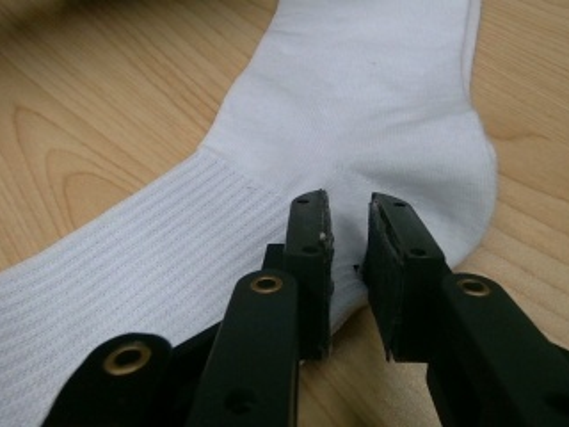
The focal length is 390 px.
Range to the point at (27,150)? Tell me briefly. It's 14.7 cm away.
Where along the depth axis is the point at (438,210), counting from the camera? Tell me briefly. I'd estimate 10.5 cm.
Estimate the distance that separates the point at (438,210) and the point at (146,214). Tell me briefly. It comes to 8.4 cm.
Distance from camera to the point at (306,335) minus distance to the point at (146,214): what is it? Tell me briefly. I'd say -3.9 cm.
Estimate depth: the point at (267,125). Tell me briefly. I'd say 13.5 cm.
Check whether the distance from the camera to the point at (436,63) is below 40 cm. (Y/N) Y.
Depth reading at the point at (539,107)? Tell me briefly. Its depth is about 13.9 cm.
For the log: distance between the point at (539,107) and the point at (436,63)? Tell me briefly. ~4.3 cm
